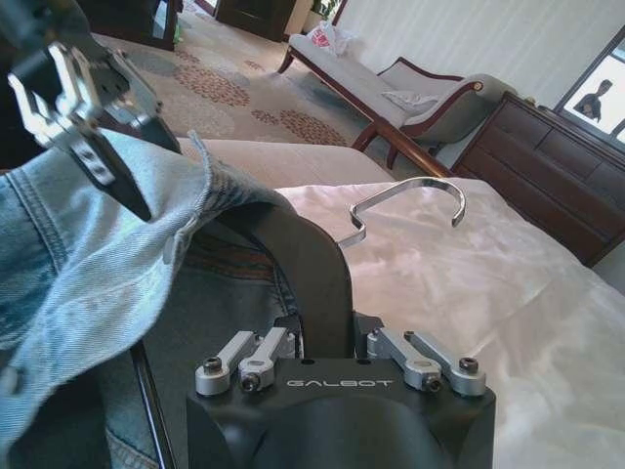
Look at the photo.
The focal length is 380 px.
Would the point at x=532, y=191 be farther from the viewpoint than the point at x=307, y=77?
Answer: no
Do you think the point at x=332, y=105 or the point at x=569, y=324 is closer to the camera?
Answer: the point at x=569, y=324
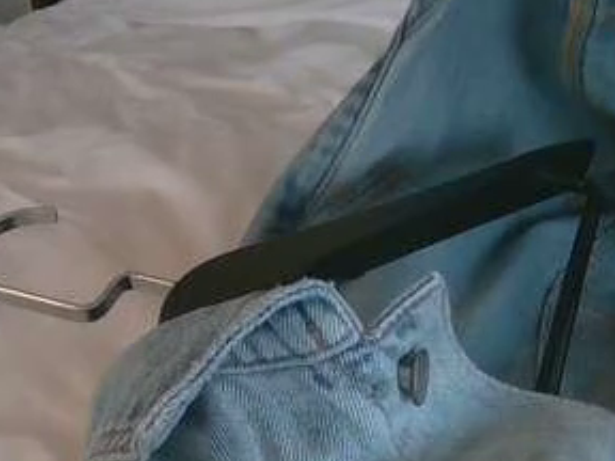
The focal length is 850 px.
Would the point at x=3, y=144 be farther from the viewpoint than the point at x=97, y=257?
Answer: yes
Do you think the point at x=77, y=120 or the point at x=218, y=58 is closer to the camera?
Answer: the point at x=77, y=120
